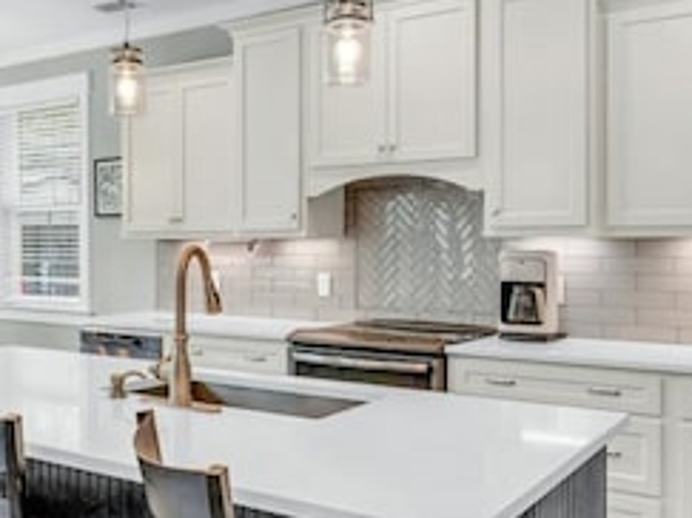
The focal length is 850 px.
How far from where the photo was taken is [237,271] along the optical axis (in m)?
5.12

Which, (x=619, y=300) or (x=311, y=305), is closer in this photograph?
(x=619, y=300)

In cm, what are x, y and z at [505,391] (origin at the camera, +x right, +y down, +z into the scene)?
(64, 54, 357)

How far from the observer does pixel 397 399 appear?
2366 millimetres

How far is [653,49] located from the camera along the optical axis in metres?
3.56

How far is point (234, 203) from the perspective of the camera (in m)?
4.67

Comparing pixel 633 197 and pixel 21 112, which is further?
pixel 21 112

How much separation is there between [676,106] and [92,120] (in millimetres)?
3868

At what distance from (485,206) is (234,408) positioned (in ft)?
6.28

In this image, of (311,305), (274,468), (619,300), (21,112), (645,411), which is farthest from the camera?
(21,112)

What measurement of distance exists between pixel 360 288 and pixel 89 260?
222cm

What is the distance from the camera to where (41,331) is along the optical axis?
611 centimetres

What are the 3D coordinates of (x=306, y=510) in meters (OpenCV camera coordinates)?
(-0.07, 0.44, 1.49)

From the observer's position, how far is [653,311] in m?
3.86

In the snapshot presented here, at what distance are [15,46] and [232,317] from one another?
2.84 metres

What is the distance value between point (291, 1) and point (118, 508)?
358 centimetres

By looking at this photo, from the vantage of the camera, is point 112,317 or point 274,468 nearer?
point 274,468

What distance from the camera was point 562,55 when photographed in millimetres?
3662

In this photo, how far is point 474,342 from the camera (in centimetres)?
379

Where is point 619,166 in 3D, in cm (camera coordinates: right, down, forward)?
(113, -39, 365)

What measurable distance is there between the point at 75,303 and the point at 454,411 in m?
4.32

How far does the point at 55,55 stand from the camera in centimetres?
601

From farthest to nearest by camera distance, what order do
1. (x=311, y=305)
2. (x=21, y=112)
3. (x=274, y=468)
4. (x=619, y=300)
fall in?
(x=21, y=112) → (x=311, y=305) → (x=619, y=300) → (x=274, y=468)
